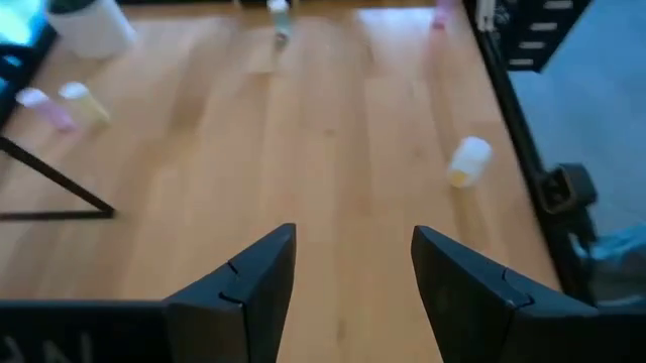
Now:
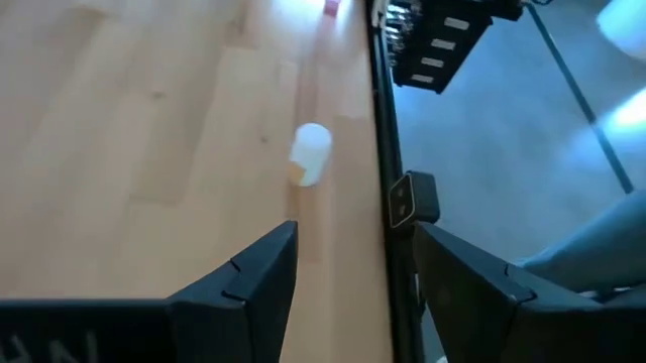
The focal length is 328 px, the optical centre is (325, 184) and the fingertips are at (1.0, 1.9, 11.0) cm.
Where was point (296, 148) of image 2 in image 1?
[458, 159]
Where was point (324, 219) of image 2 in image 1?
[486, 212]
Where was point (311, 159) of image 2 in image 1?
[473, 165]
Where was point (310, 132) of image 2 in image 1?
[473, 146]
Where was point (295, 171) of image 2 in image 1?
[456, 177]
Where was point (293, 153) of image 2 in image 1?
[454, 163]
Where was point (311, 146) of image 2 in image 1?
[474, 155]
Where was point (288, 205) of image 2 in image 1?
[453, 205]
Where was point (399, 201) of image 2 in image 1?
[552, 190]
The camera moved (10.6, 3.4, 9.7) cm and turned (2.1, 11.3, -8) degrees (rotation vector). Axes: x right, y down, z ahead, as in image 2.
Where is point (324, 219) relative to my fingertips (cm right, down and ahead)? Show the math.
In image 1: (486, 212)
Lens distortion: small
Without the rotation = (486, 212) rotated by (-2.1, -11.3, 8) degrees = (407, 238)
Shift in x = 407 - 324 = 83 px
Pixels from centre = 407 - 325 = 82 px
Depth = (focal length × move right - pixels from centre × move ahead) / shift = (328 × 10.6 - 82 × 9.7) / 83 = (3476.8 - 795.4) / 83 = 2681.4 / 83 = 32.3 cm
Right of the camera = (x - centre x) × depth / focal length = (324 - 325) × 32.3 / 328 = -0.1 cm
Down from the camera = (y - centre y) × depth / focal length = (219 - 184) × 32.3 / 328 = 3.4 cm
From the fingertips = (right, down, depth) - fingertips = (-0.1, 3.4, 32.3) - (1.0, 1.9, 11.0) = (-1.1, 1.5, 21.3) cm
Between the fingers? no
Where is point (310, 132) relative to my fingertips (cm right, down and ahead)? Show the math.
In image 1: (473, 146)
Lens distortion: small
Without the rotation = (473, 146) rotated by (-2.1, -11.3, 8) degrees = (403, 175)
Shift in x = 403 - 310 = 93 px
Pixels from centre = 403 - 325 = 78 px
Depth = (focal length × move right - pixels from centre × move ahead) / shift = (328 × 10.6 - 78 × 9.7) / 93 = (3476.8 - 756.6) / 93 = 2720.2 / 93 = 29.2 cm
Right of the camera = (x - centre x) × depth / focal length = (310 - 325) × 29.2 / 328 = -1.3 cm
Down from the camera = (y - centre y) × depth / focal length = (132 - 184) × 29.2 / 328 = -4.6 cm
From the fingertips = (right, down, depth) - fingertips = (-1.3, -4.6, 29.2) - (1.0, 1.9, 11.0) = (-2.3, -6.5, 18.2) cm
Between the fingers? no
